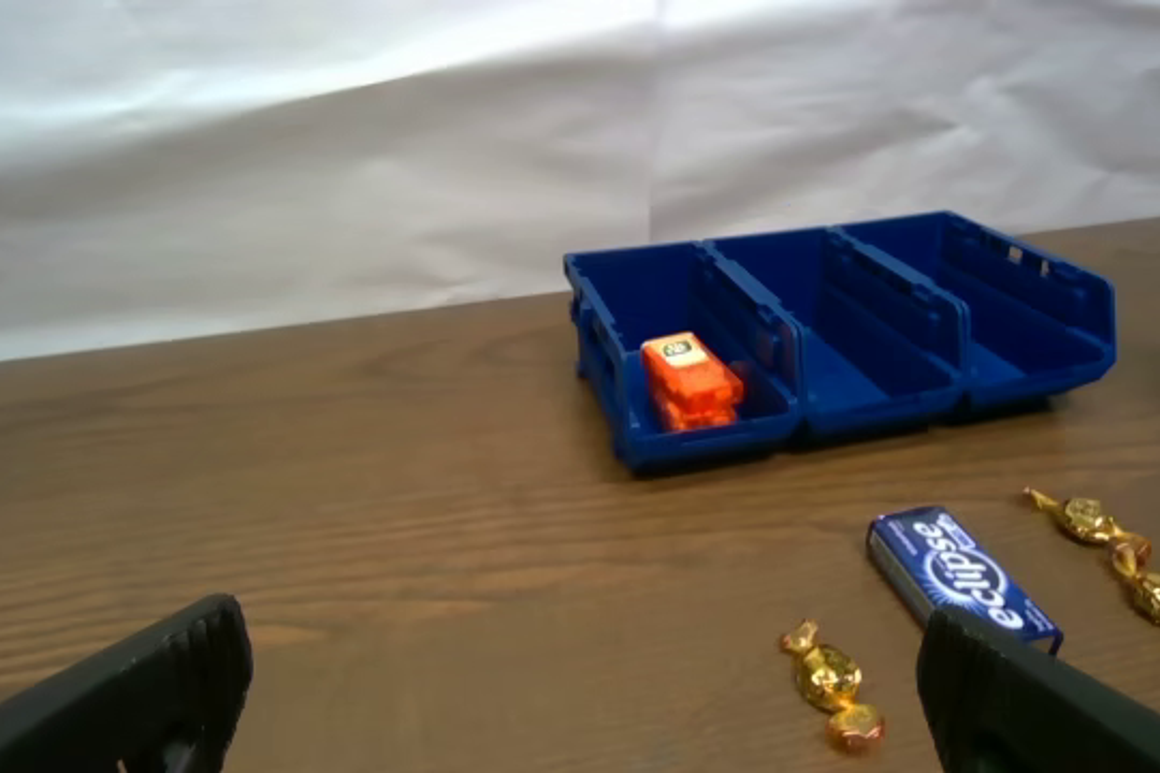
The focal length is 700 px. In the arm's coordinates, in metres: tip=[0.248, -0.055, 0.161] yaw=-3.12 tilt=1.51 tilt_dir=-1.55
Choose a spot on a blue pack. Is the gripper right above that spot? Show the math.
Blue pack: pixel (963, 578)
Where the gripper would land: below the picture
Error right in the picture ≈ 0.151 m
Error up in the picture ≈ 0.157 m
Picture right, in the arm's axes = (cos(yaw), sin(yaw)) = (cos(-3.12), sin(-3.12)) = (-1.000, -0.022)
Picture up, in the arm's axes = (-sin(yaw), cos(yaw)) = (0.022, -1.000)
Move = error right × picture right + error up × picture up = 0.151 × (-1.000, -0.022) + 0.157 × (0.022, -1.000) = (-0.148, -0.160) m
New position = tip + move = (0.248, -0.055) + (-0.148, -0.160) = (0.100, -0.215) m
Length of the move = √((-0.148)² + (-0.160)²) = 0.218 m
Lined up (within 0.02 m)? 0.218 ≥ 0.02, so no
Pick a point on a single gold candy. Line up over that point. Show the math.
Single gold candy: pixel (828, 677)
Where the gripper would land: below the picture
Error right in the picture ≈ 0.088 m
Error up in the picture ≈ 0.116 m
Picture right, in the arm's axes = (cos(yaw), sin(yaw)) = (cos(-3.12), sin(-3.12)) = (-1.000, -0.022)
Picture up, in the arm's axes = (-sin(yaw), cos(yaw)) = (0.022, -1.000)
Move = error right × picture right + error up × picture up = 0.088 × (-1.000, -0.022) + 0.116 × (0.022, -1.000) = (-0.085, -0.118) m
New position = tip + move = (0.248, -0.055) + (-0.085, -0.118) = (0.163, -0.173) m
Length of the move = √((-0.085)² + (-0.118)²) = 0.145 m
Lined up to begin with (within 0.02 m)? 0.145 ≥ 0.02, so no
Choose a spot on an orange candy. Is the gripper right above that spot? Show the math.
Orange candy: pixel (690, 381)
Where the gripper would land: below the picture
Error right in the picture ≈ 0.047 m
Error up in the picture ≈ 0.285 m
Picture right, in the arm's axes = (cos(yaw), sin(yaw)) = (cos(-3.12), sin(-3.12)) = (-1.000, -0.022)
Picture up, in the arm's axes = (-sin(yaw), cos(yaw)) = (0.022, -1.000)
Move = error right × picture right + error up × picture up = 0.047 × (-1.000, -0.022) + 0.285 × (0.022, -1.000) = (-0.041, -0.286) m
New position = tip + move = (0.248, -0.055) + (-0.041, -0.286) = (0.207, -0.341) m
Length of the move = √((-0.041)² + (-0.286)²) = 0.289 m
Lined up (within 0.02 m)? 0.289 ≥ 0.02, so no
